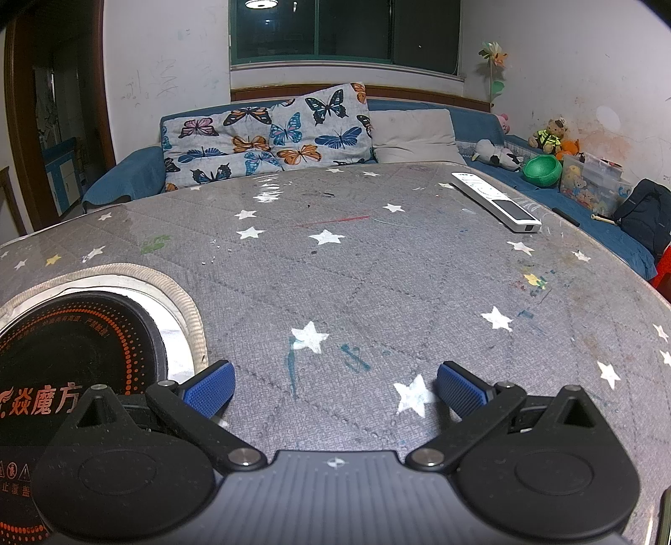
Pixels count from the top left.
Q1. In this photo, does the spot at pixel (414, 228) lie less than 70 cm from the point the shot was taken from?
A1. yep

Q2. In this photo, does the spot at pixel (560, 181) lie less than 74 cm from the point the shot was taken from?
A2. nope

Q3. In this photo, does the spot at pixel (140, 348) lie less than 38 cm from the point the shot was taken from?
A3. yep

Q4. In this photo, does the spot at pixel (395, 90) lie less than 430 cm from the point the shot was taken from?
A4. yep

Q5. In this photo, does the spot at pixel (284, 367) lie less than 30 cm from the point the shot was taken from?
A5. yep

